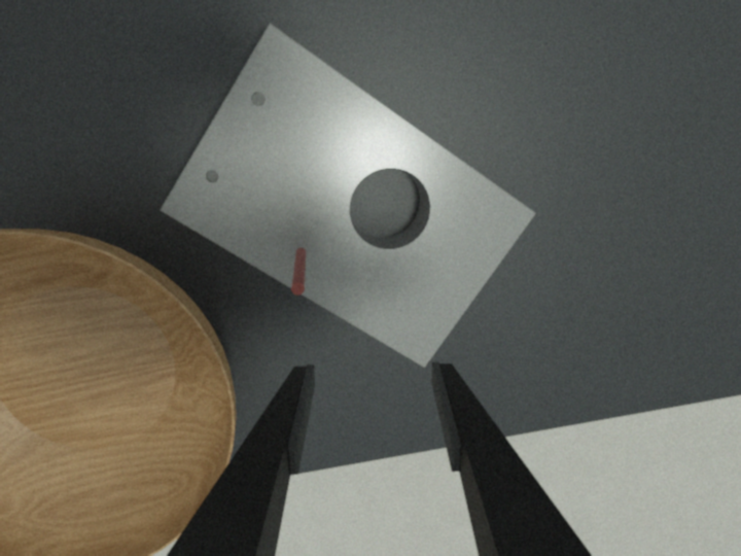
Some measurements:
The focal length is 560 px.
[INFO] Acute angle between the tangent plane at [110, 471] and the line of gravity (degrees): 56 degrees
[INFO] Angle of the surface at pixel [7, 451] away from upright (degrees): 54 degrees
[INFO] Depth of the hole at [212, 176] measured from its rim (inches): 0.2 inches
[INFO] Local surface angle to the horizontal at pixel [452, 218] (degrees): 0 degrees
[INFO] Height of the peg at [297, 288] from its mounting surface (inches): 2.3 inches
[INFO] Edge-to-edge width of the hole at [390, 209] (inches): 1.5 inches
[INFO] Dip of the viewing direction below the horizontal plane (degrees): 74 degrees
